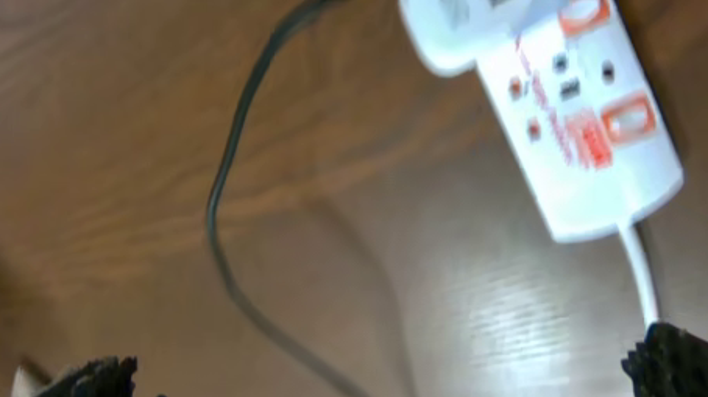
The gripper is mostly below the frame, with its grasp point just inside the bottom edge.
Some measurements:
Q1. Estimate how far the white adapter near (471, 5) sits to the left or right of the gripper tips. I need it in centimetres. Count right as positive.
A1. 4.3

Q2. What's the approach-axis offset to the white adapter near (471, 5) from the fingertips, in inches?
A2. 6.0

